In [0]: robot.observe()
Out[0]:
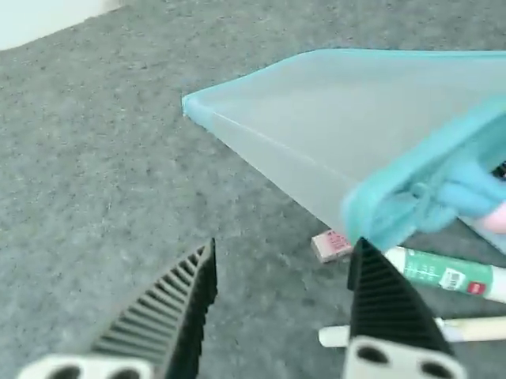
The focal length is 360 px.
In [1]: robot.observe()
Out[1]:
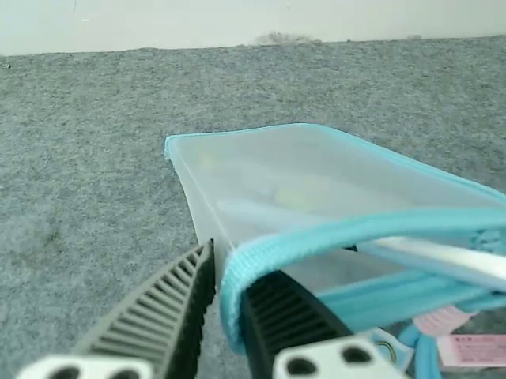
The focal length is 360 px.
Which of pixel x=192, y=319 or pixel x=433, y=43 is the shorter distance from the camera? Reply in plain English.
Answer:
The closer one is pixel x=192, y=319.
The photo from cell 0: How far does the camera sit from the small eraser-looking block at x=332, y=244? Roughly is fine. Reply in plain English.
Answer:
Approximately 22 cm.
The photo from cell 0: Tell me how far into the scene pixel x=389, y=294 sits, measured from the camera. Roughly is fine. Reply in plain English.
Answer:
Around 9 cm.
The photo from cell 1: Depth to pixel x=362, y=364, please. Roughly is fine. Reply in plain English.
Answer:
It's roughly 7 cm from the lens.
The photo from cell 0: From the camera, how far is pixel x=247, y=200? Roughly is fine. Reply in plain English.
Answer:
That's 25 cm.
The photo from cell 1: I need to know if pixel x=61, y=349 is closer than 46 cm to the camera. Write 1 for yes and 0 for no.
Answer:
1
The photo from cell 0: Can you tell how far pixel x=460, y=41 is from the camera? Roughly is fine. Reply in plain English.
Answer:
The camera is 28 cm from pixel x=460, y=41.
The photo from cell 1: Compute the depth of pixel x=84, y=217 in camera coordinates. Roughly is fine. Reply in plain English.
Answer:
The depth is 24 cm.
